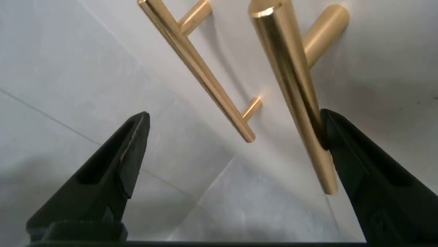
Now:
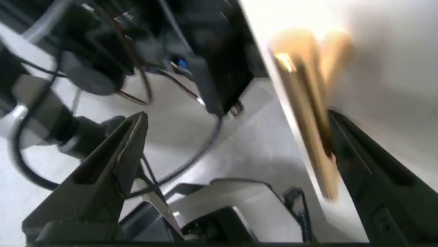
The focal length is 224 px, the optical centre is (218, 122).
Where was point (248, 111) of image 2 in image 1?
[212, 172]
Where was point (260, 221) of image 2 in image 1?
out of view
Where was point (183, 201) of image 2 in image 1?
out of view
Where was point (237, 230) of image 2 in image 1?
out of view
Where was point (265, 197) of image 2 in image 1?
out of view
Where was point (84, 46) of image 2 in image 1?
out of view
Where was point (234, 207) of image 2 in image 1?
out of view
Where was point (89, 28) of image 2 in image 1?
out of view
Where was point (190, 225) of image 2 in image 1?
out of view
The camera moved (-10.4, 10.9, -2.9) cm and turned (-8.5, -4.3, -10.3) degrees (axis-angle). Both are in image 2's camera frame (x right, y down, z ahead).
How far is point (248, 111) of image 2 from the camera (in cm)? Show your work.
Match in image 1: (212, 172)
Lens distortion: small
With the camera's turn undone = (212, 172) rotated by (8.5, 4.3, 10.3) degrees = (223, 138)
Parallax in y = 138 - 111 = 27 px
Pixels from centre = 138 - 122 = 16 px
Depth = (focal length * move down - pixels from centre * move ahead) / parallax = (224 * 10.9 - 16 * (-2.9)) / 27 = (2441.6 - (-46.4)) / 27 = 2488 / 27 = 92.1 cm
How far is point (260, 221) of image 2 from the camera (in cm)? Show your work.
Match in image 1: out of view, so can't triangulate
Depth ≈ 51.6 cm
